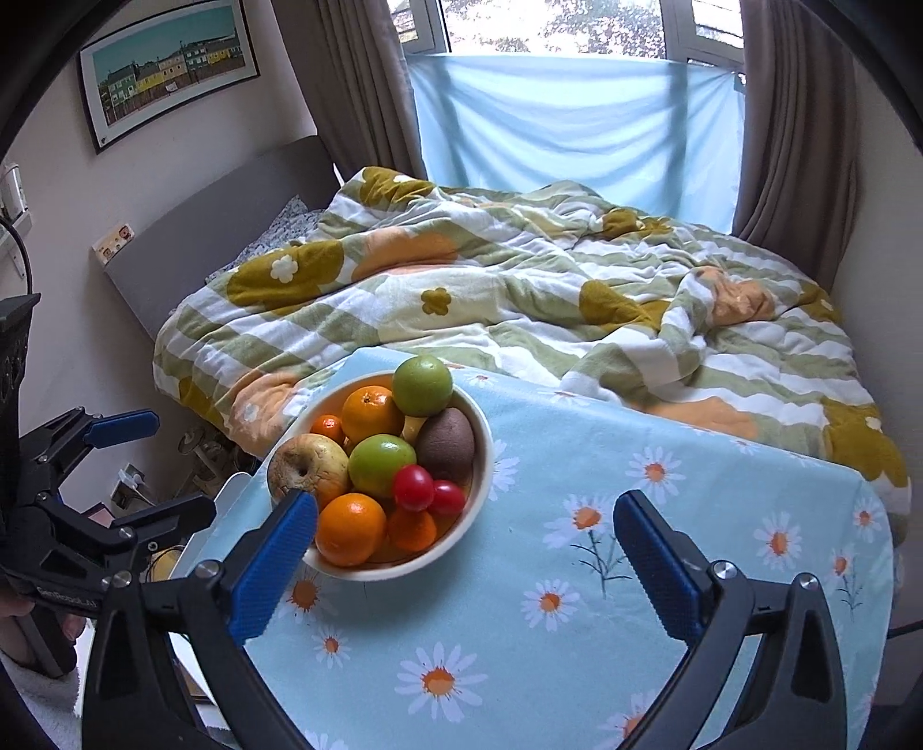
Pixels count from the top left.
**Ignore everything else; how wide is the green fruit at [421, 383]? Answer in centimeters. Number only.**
5.2

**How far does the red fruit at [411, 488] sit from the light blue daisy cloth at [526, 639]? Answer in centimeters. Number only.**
14.0

